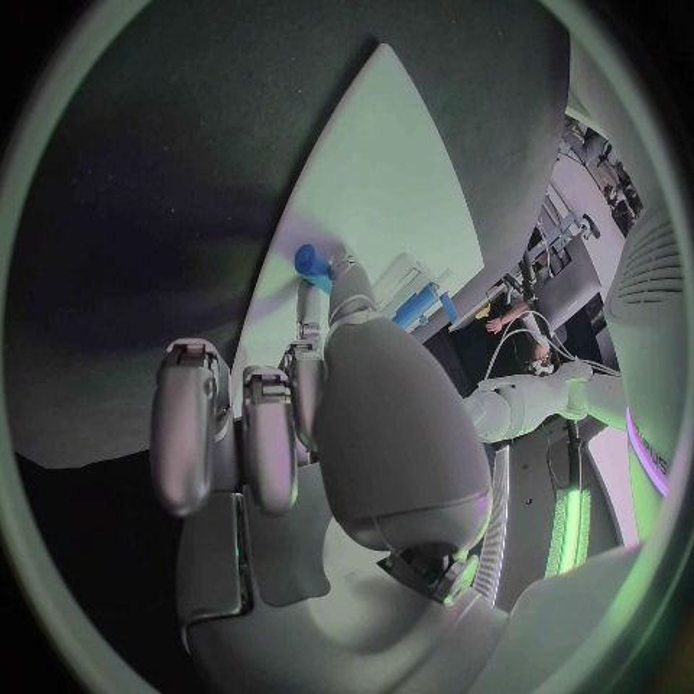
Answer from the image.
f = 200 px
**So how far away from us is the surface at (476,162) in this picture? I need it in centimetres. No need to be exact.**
10

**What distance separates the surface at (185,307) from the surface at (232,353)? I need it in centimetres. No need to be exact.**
6

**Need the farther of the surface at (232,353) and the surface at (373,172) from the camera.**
surface at (232,353)

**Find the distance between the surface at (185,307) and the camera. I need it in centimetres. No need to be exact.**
8

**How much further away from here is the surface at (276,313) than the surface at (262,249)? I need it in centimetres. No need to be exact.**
5

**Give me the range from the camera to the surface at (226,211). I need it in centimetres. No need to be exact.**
6

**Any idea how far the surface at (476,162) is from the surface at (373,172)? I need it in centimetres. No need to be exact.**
9

